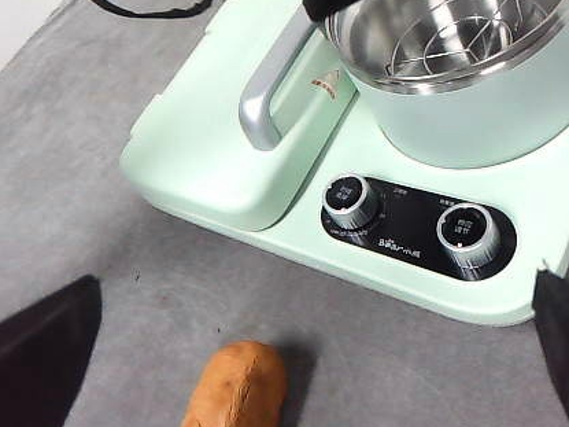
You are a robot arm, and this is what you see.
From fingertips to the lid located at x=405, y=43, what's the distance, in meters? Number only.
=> 0.295
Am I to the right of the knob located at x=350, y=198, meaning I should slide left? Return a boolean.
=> False
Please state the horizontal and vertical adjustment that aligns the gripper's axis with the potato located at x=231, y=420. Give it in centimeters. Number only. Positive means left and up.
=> (+5.2, -22.0)
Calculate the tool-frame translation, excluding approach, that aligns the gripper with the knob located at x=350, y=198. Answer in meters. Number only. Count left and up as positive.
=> (-0.022, -0.108)
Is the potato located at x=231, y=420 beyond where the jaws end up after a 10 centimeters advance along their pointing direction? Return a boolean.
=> True
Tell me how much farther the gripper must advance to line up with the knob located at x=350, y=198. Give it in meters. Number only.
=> 0.263
